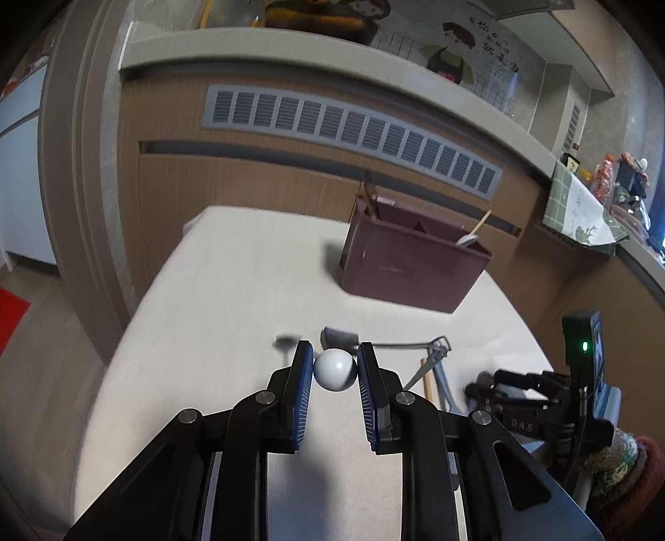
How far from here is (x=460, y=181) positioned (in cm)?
44.1

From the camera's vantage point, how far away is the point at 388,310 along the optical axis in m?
0.317

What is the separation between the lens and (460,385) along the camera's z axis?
243 mm

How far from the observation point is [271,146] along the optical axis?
1.255ft

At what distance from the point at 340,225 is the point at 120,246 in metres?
0.500

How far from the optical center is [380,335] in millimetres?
278

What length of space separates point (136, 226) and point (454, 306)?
2.071 feet

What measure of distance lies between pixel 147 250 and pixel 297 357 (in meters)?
0.554

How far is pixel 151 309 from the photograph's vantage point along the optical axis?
216 mm

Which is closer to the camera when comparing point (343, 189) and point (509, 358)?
point (509, 358)

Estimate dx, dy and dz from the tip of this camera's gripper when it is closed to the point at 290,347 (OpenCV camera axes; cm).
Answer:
(-4.1, 2.8, 10.5)

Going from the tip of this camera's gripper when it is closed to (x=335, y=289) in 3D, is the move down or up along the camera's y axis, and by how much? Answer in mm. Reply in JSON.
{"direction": "up", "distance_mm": 24}

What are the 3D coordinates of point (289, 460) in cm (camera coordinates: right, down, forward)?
(-3.2, 12.9, 15.1)

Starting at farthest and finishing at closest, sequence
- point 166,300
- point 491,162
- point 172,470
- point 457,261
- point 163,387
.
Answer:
point 491,162
point 457,261
point 166,300
point 163,387
point 172,470

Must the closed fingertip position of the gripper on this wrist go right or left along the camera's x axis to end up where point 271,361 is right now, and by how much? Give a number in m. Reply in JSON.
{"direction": "left", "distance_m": 0.056}

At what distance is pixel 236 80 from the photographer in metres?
0.301

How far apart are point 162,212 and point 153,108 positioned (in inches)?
8.47

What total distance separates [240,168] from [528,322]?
40.61 inches

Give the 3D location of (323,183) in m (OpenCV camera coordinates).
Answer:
(-0.017, -0.175, 0.435)

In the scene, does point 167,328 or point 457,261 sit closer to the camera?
point 167,328

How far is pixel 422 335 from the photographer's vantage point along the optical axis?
0.295 m

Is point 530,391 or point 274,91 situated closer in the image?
point 530,391

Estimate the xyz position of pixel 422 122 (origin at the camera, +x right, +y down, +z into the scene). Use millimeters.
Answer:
(157, -282, 372)

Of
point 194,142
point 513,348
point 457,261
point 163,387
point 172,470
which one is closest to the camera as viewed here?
point 172,470

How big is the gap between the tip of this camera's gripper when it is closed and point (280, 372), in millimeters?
39

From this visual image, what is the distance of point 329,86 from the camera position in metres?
0.328

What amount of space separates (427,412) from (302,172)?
16.93 inches
